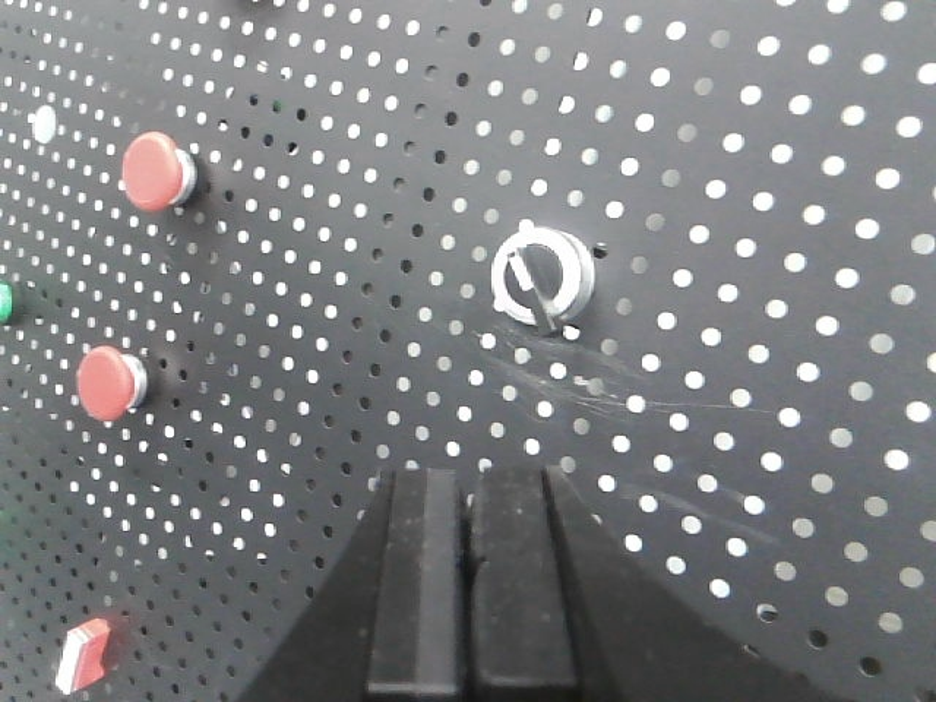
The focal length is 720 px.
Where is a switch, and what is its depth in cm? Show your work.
Pixel: (111, 376)
Edge pixels: (111, 347), (111, 420)
Span in pixels = 420 - 347 = 73 px
Physical span ~ 3.9 cm
Depth = focal length * physical span / span in pixels = 720 * 3.9 / 73 = 38.5 cm
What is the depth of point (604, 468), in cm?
27.9
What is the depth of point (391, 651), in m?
0.072
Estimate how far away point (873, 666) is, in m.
0.238
